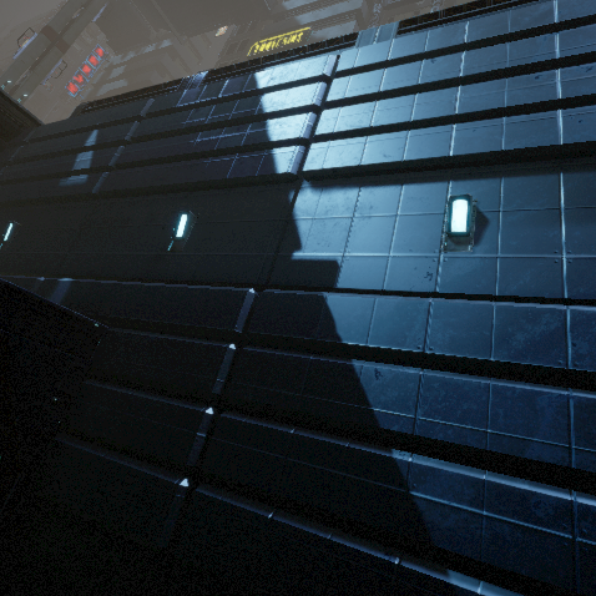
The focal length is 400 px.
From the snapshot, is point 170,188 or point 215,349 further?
point 170,188

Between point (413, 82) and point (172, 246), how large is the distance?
5.71 metres

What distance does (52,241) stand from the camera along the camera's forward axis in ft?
34.7

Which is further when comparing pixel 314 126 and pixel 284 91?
pixel 284 91

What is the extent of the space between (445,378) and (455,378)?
0.36ft

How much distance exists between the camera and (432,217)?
5834mm

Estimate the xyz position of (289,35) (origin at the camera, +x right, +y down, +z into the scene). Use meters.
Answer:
(-0.63, -20.27, 29.00)

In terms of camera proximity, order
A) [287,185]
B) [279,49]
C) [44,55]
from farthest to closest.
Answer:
[44,55]
[279,49]
[287,185]

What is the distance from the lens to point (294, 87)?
8610 millimetres

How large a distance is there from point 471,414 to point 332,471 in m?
1.71

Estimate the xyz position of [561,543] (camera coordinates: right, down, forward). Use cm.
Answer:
(234, 215, 360)

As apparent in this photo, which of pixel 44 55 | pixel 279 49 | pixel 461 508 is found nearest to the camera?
pixel 461 508

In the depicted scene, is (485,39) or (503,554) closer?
(503,554)

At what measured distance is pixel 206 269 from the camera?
755cm

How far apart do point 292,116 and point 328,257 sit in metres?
3.70

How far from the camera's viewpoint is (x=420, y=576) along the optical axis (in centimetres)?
400

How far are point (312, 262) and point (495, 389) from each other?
3.31 m

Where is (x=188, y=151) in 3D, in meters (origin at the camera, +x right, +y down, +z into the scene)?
(-2.56, -3.49, 9.32)

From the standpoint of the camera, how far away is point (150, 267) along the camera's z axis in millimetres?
8327

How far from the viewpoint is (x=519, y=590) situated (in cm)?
378

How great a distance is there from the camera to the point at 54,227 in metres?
10.9

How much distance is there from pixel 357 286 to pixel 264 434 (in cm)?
238

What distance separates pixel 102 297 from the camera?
26.9 ft
